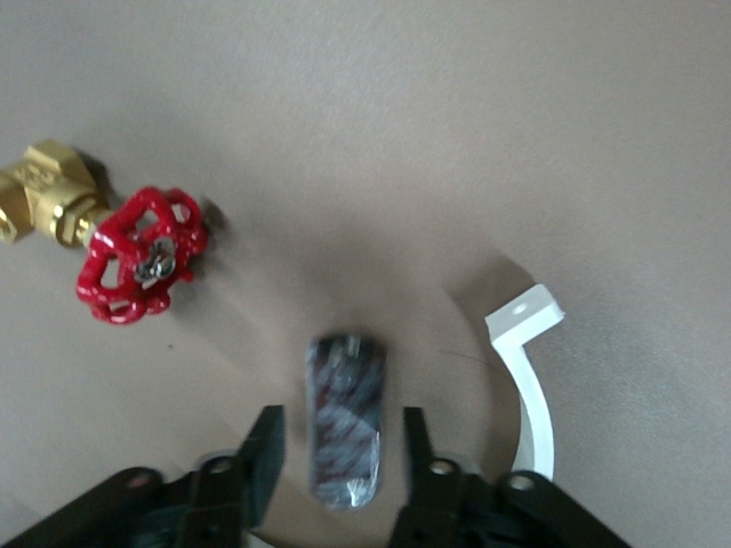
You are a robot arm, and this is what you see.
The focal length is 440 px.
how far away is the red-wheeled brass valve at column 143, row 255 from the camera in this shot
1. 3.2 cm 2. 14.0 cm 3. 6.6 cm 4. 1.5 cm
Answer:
2.
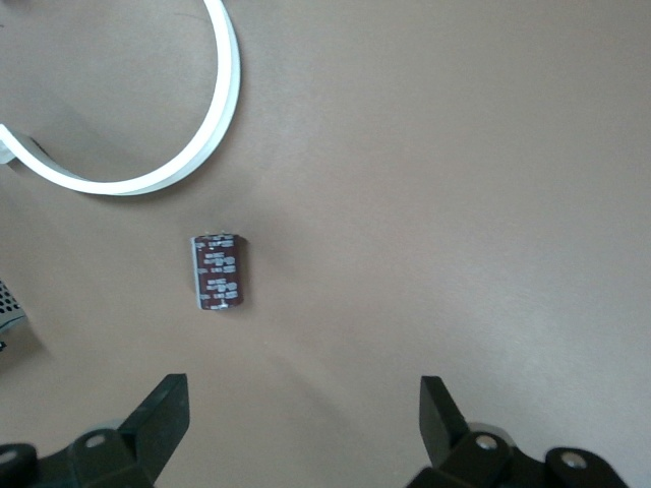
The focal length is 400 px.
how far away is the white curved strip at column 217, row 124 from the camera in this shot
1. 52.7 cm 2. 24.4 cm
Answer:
2.
